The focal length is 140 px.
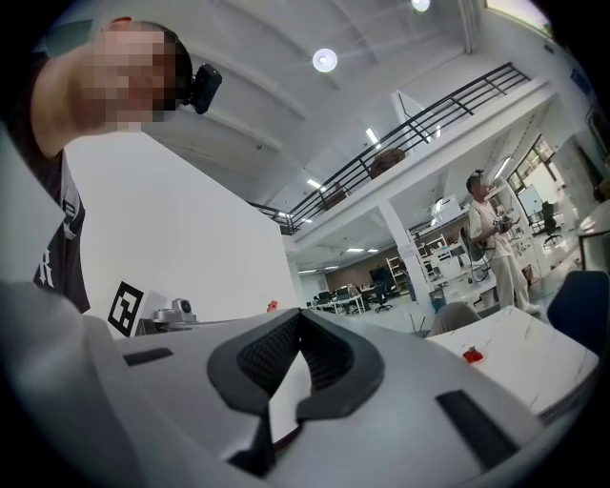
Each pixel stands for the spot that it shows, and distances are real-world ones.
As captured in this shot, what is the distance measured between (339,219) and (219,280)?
2.62 meters

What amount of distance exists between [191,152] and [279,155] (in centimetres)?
283.9

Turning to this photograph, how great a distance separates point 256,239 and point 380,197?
2.28m

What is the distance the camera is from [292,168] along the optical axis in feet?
15.47

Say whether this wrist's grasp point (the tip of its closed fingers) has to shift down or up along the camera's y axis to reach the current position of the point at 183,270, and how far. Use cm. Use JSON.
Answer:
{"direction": "down", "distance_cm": 11.8}

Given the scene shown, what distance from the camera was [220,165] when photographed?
13.498 feet

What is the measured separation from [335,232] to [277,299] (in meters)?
2.39

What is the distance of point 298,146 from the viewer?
13.144ft

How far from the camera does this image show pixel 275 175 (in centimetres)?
491.2

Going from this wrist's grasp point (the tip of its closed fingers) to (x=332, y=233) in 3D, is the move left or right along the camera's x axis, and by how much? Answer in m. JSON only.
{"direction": "right", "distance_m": 0.652}

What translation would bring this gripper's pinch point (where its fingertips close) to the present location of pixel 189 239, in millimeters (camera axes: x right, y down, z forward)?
(-733, -60, 684)

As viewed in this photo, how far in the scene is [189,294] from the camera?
2.160 ft

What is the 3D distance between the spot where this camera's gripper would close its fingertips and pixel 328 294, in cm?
682.1

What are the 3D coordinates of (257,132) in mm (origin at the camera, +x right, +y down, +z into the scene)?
(-1292, -3078, 3408)

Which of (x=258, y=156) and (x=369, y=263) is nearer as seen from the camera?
(x=258, y=156)

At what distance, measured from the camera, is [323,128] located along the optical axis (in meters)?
3.53

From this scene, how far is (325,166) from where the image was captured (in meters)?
5.17

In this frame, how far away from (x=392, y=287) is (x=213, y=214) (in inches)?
273.04

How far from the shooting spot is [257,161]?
4.32 meters

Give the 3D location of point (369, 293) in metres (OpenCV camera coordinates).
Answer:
(3.004, 2.394, 6.048)

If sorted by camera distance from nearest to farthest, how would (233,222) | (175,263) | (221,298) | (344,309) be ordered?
1. (175,263)
2. (221,298)
3. (233,222)
4. (344,309)

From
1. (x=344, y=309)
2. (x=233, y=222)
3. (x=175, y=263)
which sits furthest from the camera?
(x=344, y=309)

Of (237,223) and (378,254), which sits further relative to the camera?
(378,254)

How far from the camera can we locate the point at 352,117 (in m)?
3.22

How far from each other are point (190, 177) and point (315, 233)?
2.78 metres

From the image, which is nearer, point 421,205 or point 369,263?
point 421,205

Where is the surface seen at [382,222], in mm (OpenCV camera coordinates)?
(2188, -506, 3683)
